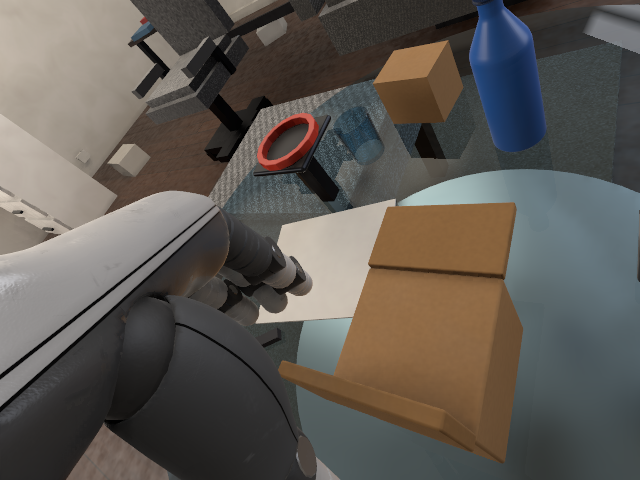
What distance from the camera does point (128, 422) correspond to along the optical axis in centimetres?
9.2

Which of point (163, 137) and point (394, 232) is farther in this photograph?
point (163, 137)

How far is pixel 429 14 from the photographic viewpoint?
155.1 cm

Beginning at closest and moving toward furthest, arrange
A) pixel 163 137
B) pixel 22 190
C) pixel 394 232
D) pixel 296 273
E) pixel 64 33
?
pixel 296 273 < pixel 394 232 < pixel 22 190 < pixel 163 137 < pixel 64 33

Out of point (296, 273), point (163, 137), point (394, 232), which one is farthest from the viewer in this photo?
point (163, 137)

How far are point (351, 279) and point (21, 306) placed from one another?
47.6 centimetres

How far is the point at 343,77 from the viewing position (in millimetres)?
2428

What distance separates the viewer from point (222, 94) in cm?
347.4

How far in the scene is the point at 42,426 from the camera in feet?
0.221

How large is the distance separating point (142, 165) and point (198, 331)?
3.865 meters

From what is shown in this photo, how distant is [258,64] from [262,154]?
3.204 meters

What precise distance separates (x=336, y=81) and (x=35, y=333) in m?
2.602

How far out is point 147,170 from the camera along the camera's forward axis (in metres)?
3.421

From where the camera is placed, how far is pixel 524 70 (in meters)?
0.419

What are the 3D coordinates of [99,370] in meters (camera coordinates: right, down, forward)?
(-0.046, 0.027, 0.079)

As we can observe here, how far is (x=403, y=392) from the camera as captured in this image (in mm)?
305

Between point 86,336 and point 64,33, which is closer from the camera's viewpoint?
point 86,336

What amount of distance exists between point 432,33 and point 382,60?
30.9cm

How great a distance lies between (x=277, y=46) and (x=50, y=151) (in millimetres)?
2103

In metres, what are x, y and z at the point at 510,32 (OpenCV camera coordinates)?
(0.201, -0.218, 0.397)

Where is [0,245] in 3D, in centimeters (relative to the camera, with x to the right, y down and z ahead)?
(-311.0, 5.4, 366.8)

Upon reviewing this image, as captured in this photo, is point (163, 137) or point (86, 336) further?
point (163, 137)

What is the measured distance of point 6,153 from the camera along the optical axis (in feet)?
9.324
